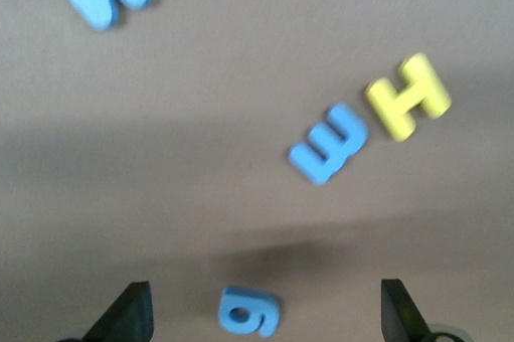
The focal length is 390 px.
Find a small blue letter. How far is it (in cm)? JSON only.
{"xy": [246, 311], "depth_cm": 22.2}
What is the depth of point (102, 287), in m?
0.215
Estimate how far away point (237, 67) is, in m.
0.191
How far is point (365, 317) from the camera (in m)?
0.225
